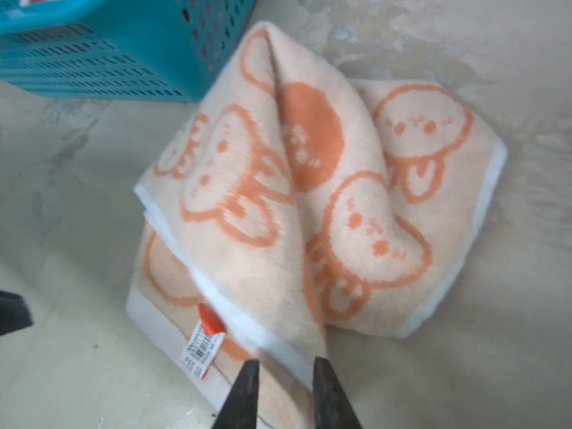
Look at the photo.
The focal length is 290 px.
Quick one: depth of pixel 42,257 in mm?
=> 251 mm
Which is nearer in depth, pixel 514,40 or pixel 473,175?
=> Pixel 473,175
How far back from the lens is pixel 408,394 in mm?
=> 124 mm
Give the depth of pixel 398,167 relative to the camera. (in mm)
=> 146 mm
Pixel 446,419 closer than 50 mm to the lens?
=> No
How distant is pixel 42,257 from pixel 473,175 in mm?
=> 326 mm
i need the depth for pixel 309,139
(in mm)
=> 136 mm
